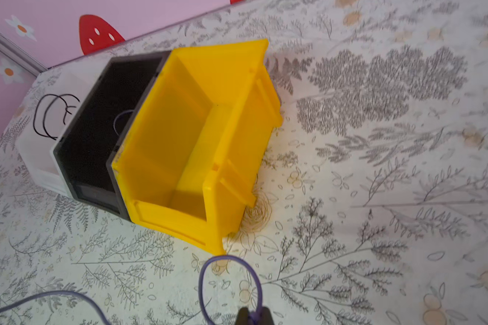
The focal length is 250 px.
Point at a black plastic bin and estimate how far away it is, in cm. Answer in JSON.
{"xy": [86, 148], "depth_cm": 31.9}
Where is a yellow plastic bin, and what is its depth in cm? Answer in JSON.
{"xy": [186, 161], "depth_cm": 30.8}
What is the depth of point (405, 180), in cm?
20.3
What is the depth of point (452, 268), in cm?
16.9
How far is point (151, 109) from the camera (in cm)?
25.5
